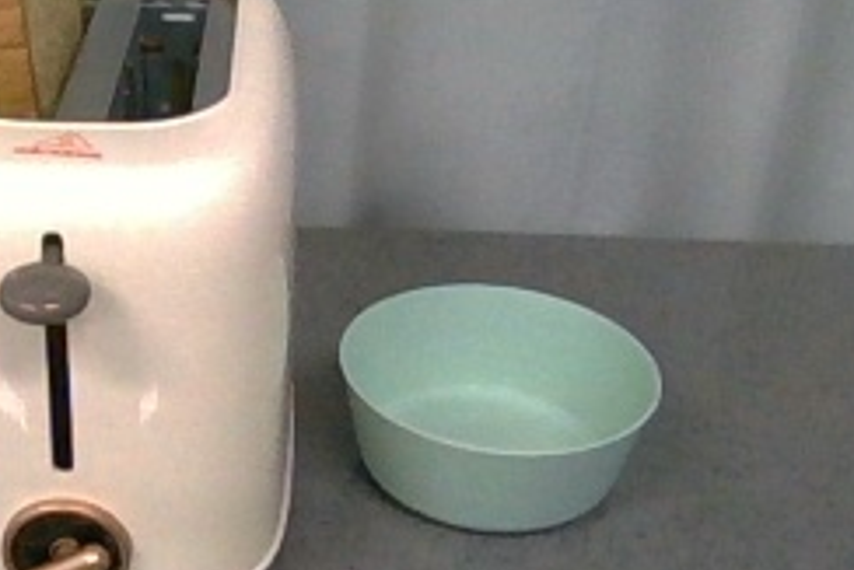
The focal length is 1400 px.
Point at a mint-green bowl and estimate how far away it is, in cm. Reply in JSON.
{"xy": [502, 403], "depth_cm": 57.7}
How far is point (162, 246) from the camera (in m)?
0.379
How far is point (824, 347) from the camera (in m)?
0.638
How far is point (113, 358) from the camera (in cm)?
39.3
